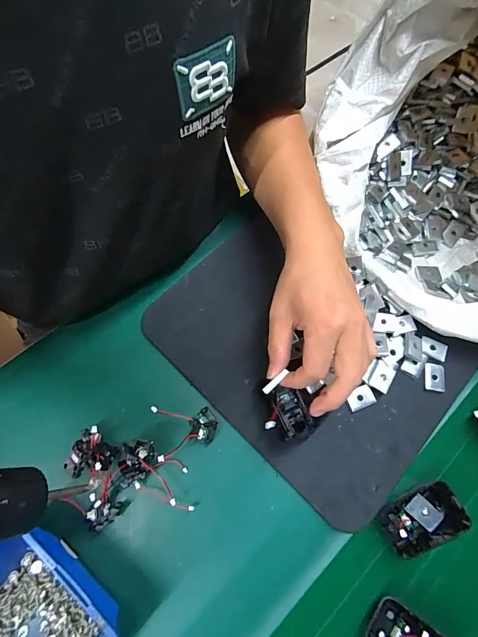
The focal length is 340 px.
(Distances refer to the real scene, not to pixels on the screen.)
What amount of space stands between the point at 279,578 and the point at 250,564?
2.7 centimetres

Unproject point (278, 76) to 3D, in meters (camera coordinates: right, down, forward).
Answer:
(0.034, -0.210, 0.296)

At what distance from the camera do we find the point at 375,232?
0.392m

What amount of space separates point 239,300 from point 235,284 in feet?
0.065

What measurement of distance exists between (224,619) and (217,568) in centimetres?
3.6

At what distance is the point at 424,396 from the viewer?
0.351 m

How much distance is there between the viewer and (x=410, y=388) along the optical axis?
0.352 meters

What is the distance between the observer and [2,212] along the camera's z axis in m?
0.207

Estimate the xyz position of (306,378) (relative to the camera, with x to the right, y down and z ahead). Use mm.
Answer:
(54, 48, 271)

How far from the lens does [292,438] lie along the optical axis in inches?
12.79

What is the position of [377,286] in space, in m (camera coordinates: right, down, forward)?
(0.149, -0.035, 0.362)

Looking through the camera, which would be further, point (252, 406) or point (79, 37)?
point (252, 406)

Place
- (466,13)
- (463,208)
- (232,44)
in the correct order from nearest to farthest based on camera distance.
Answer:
(232,44), (466,13), (463,208)

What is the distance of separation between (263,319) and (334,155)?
0.192m

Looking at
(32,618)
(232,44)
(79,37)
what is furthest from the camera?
(32,618)

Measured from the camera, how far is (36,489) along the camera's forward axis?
17.6 cm

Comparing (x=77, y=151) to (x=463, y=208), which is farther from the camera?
(x=463, y=208)

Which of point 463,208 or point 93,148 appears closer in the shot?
point 93,148

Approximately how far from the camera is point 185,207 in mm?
286

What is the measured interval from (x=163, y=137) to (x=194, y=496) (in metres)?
0.297

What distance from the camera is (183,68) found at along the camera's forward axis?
191mm

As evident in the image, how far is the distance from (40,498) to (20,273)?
0.537 feet

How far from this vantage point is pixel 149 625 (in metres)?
0.278
